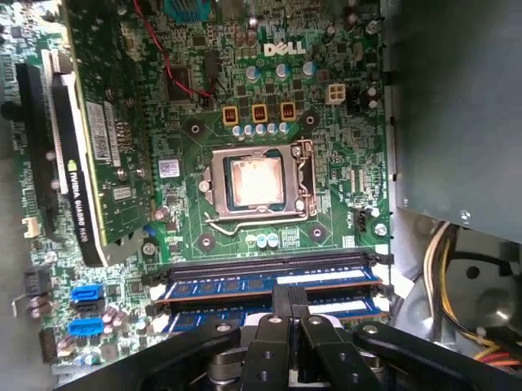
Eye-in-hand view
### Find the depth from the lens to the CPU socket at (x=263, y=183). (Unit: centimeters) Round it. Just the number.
21

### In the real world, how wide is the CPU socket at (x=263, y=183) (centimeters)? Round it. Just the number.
5

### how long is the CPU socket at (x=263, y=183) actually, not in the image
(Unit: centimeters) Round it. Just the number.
7

